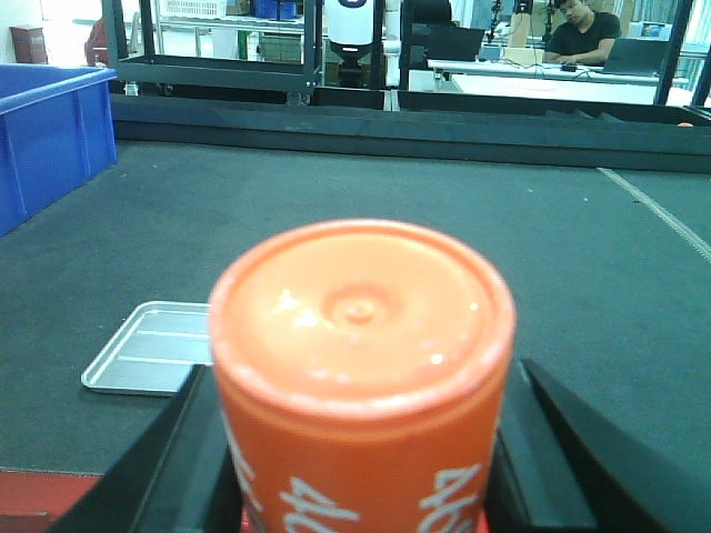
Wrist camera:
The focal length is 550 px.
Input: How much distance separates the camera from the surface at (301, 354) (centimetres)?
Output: 7.6 cm or so.
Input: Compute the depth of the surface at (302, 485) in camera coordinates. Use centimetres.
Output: It's about 7.6 cm away.
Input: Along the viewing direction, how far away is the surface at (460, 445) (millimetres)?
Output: I'd estimate 79 mm.
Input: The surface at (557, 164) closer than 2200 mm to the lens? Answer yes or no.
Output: yes
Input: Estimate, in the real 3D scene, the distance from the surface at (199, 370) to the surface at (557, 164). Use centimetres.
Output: The distance is about 118.2 cm.
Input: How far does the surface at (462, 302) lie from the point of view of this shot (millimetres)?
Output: It's 83 mm away.
